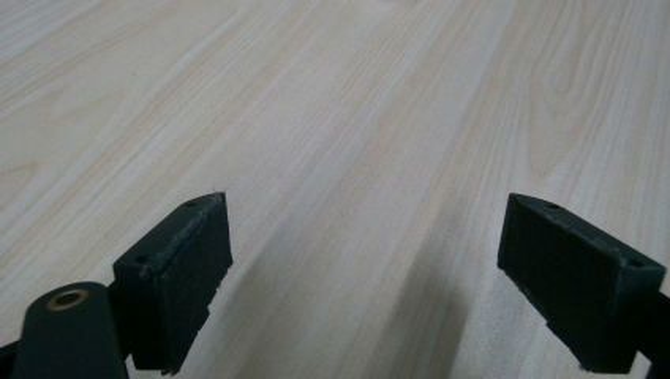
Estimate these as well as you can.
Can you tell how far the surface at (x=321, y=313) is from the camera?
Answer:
11.0 cm
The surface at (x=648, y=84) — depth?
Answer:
16.7 cm
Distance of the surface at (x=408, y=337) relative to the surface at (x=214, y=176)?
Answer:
9.0 cm
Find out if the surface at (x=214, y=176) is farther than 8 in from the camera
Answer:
no
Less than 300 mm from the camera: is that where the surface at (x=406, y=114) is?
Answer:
yes
